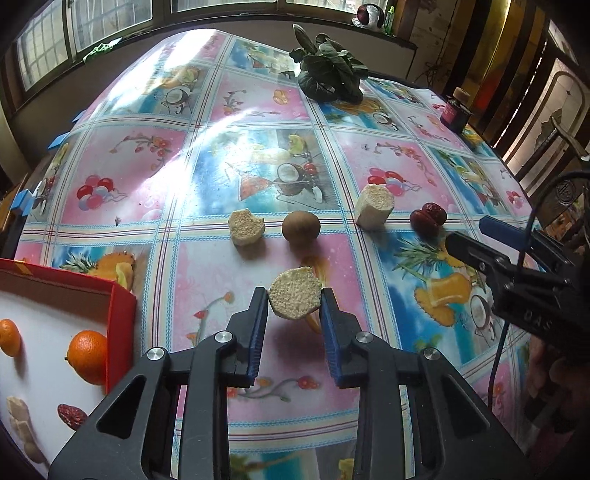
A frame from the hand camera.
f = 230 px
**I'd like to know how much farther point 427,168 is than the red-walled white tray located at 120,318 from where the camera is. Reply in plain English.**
Along the depth axis, point 427,168 lies beyond the red-walled white tray located at 120,318 by 135 millimetres.

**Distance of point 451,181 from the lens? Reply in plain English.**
The range from the camera to point 451,181 is 232 millimetres.

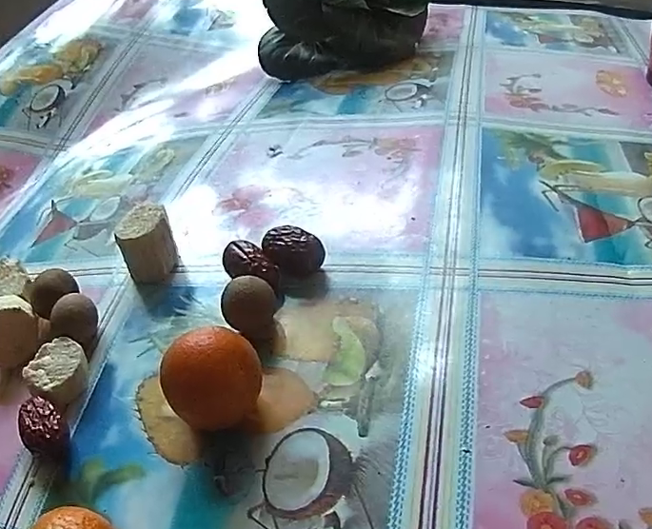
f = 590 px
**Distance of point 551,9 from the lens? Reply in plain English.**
The range from the camera to point 551,9 is 555 millimetres.

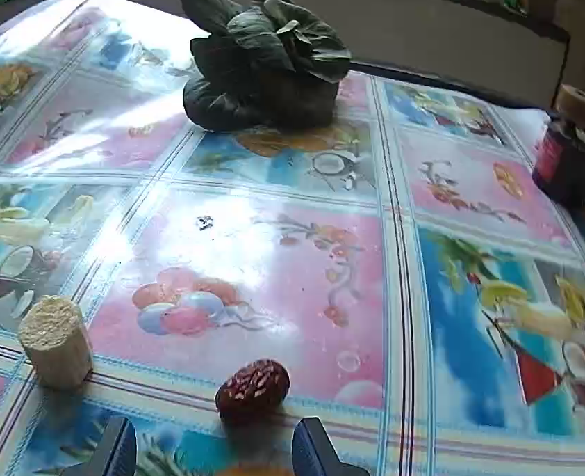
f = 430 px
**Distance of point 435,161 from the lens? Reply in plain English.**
The range from the camera to point 435,161 is 324 millimetres.

